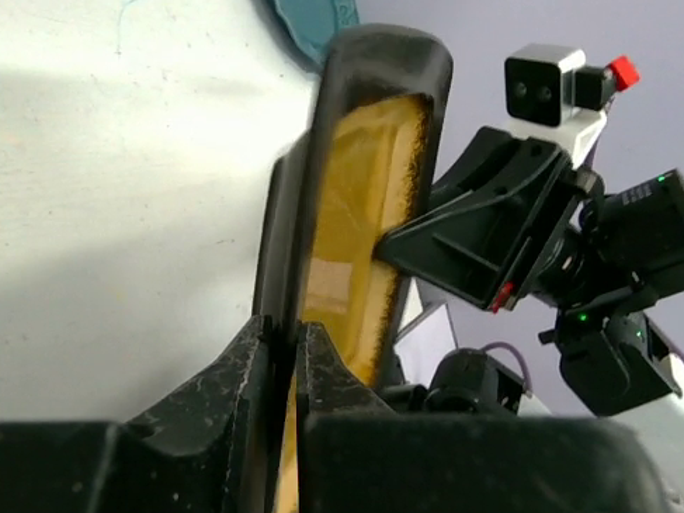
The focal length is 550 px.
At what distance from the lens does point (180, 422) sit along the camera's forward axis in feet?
0.252

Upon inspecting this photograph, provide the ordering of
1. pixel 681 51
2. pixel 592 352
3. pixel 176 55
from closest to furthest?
pixel 592 352
pixel 176 55
pixel 681 51

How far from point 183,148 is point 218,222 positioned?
6.1cm

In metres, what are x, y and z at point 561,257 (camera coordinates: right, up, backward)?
(0.136, -0.001, -0.350)

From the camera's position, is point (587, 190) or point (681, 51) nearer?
point (587, 190)

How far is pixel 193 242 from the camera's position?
0.396 m

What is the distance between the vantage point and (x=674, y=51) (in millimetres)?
611

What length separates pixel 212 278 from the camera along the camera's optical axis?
407 millimetres

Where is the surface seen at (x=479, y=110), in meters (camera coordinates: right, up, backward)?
(0.174, 0.185, -0.714)

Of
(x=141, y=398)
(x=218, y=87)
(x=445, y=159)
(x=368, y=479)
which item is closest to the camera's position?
(x=368, y=479)

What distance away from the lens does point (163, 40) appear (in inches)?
16.18

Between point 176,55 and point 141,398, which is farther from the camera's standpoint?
point 176,55

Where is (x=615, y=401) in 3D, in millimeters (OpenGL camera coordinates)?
(191, -101, -392)

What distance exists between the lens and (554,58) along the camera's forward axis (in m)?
0.326

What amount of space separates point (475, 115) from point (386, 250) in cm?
49.9

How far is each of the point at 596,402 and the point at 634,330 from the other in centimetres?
5.7

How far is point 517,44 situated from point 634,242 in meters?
0.430

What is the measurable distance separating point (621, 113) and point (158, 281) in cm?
55.3

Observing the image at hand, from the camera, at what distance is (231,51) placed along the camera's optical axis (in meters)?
0.482

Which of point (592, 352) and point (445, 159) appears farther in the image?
point (445, 159)

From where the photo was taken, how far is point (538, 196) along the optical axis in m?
0.308

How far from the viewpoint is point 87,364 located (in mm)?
304

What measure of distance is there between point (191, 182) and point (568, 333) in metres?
0.289
